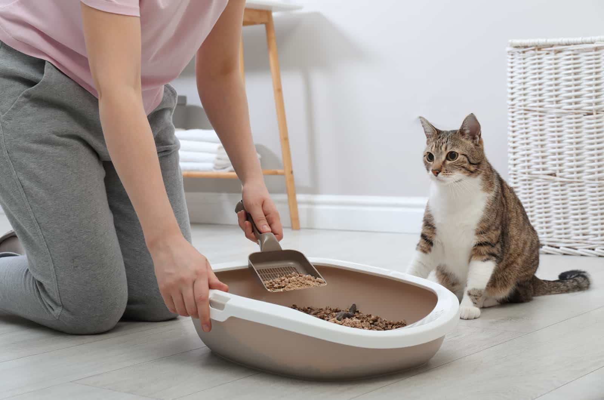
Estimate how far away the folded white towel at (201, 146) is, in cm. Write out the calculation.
Edge pixels: (180, 145), (223, 149)
True span ≈ 12.7 cm
Span in pixels = sqrt((223 - 180)^2 + (149 - 145)^2) = 43 px
Focal length ≈ 1400 px
Depth = focal length * true span / span in pixels = 1400 * 12.7 / 43 = 413.5 cm
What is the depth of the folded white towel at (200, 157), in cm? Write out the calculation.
Edge pixels: (179, 155), (216, 159)
True span ≈ 10.8 cm
Span in pixels = sqrt((216 - 179)^2 + (159 - 155)^2) = 37 px
Depth = focal length * true span / span in pixels = 1400 * 10.8 / 37 = 408.6 cm
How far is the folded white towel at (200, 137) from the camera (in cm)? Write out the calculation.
Edge pixels: (175, 133), (218, 137)
True span ≈ 12.6 cm
Span in pixels = sqrt((218 - 175)^2 + (137 - 133)^2) = 43 px
Depth = focal length * true span / span in pixels = 1400 * 12.6 / 43 = 410.2 cm
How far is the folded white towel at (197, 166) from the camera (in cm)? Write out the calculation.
Edge pixels: (179, 166), (214, 167)
True span ≈ 9.9 cm
Span in pixels = sqrt((214 - 179)^2 + (167 - 166)^2) = 35 px
Depth = focal length * true span / span in pixels = 1400 * 9.9 / 35 = 396.0 cm
